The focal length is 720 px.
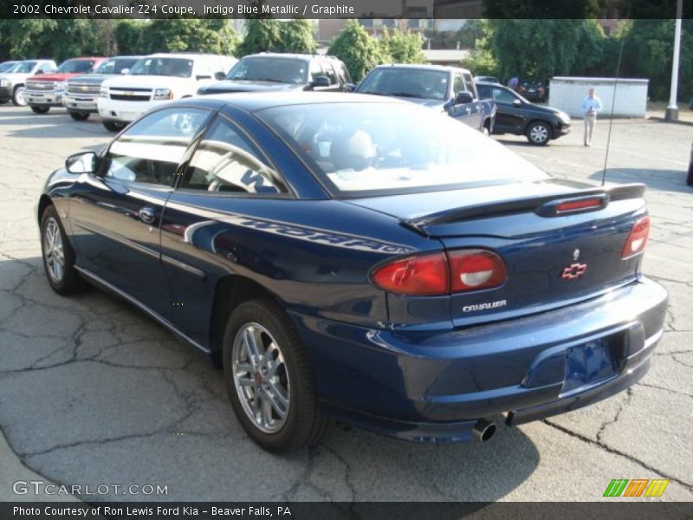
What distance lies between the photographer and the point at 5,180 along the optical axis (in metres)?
10.5

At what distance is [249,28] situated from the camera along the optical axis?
109 ft

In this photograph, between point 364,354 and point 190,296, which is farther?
point 190,296

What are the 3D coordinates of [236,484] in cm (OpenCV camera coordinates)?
(-47, 96, 307)

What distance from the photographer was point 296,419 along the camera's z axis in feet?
10.1

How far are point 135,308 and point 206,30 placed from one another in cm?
3246

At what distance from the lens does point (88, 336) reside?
15.4 ft

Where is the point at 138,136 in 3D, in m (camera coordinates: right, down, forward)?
(-1.34, -0.80, 4.63)

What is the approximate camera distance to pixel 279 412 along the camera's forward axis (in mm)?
3236

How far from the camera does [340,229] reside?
2.92 meters

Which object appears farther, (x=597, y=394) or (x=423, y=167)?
(x=423, y=167)

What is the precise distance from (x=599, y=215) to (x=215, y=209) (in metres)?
1.80

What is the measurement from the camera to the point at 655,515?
2.93m

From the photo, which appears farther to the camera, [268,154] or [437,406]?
[268,154]

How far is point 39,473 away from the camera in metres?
3.13

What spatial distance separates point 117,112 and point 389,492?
14.6 meters

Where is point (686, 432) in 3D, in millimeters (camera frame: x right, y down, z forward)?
(1697, 863, 3584)

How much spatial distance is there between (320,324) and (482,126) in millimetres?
12184

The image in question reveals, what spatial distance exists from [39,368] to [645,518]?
3.29 meters

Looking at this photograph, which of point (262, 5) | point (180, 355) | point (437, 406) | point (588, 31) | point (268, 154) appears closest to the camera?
point (437, 406)

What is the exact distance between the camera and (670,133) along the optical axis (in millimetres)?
24688

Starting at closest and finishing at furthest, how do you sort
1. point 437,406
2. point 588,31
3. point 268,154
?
point 437,406 → point 268,154 → point 588,31

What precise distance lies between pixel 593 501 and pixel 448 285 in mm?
1162
